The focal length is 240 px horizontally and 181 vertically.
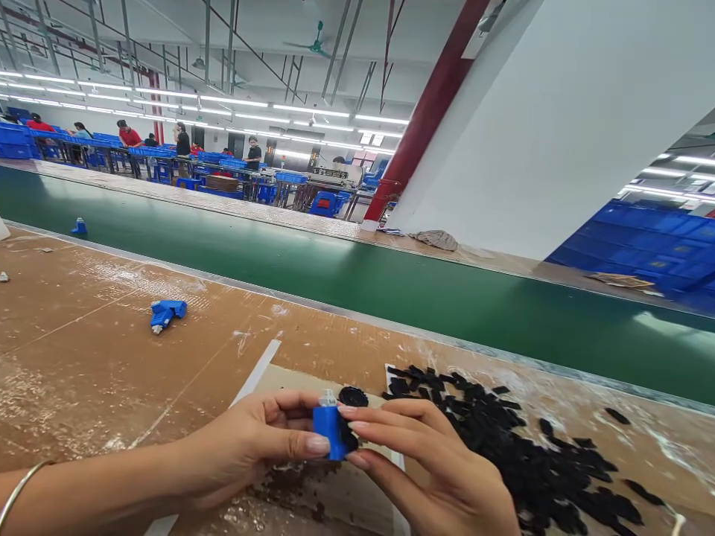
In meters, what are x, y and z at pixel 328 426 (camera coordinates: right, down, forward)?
(-0.021, 0.149, 0.167)

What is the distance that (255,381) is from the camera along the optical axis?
0.273m

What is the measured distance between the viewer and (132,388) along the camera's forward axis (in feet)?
0.673

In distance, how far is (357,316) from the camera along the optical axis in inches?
19.32

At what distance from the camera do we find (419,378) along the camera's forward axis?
0.375m

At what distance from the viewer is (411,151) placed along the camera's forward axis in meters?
1.943

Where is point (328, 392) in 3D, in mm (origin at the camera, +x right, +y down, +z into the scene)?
(-23, 130, 187)

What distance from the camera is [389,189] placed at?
1.994 metres

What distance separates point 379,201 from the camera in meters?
2.007

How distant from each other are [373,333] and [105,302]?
1.534 feet

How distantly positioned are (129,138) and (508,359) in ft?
24.066

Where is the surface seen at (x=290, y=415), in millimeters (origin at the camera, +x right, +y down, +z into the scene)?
(-57, 171, 196)

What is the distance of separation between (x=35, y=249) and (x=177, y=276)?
1.074ft

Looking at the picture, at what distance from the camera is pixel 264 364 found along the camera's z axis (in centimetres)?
30.1

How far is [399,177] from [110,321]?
2104 millimetres

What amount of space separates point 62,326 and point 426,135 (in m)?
2.353

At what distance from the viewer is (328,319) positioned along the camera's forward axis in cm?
44.4

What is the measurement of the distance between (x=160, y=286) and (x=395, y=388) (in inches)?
18.02
